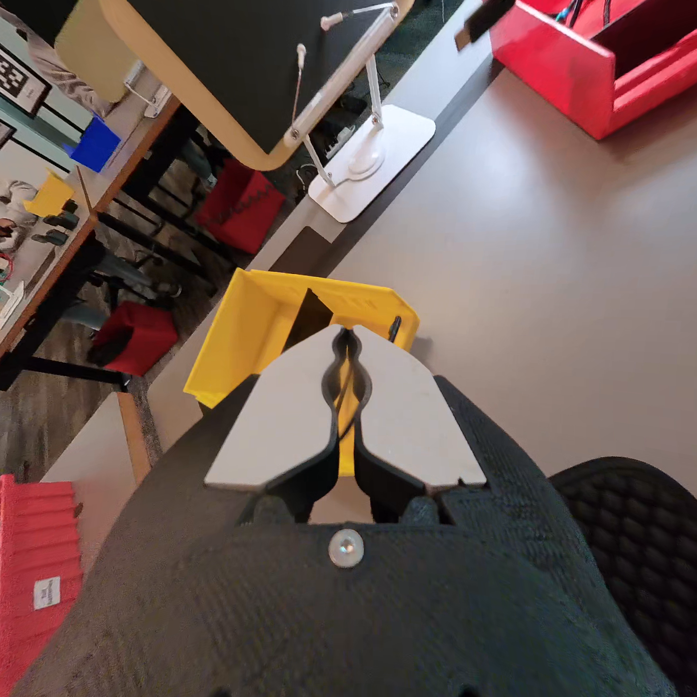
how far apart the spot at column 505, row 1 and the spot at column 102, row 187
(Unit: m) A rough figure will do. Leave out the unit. 1.6
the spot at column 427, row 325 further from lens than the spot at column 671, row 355 Yes.
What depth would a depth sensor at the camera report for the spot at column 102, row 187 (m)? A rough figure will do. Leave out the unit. 1.3
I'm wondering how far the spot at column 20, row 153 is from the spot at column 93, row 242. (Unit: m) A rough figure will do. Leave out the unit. 1.5
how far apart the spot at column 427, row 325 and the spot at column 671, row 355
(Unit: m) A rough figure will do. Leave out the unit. 0.2
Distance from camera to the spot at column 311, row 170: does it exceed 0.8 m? Yes.
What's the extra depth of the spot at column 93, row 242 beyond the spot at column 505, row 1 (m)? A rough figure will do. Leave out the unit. 1.1
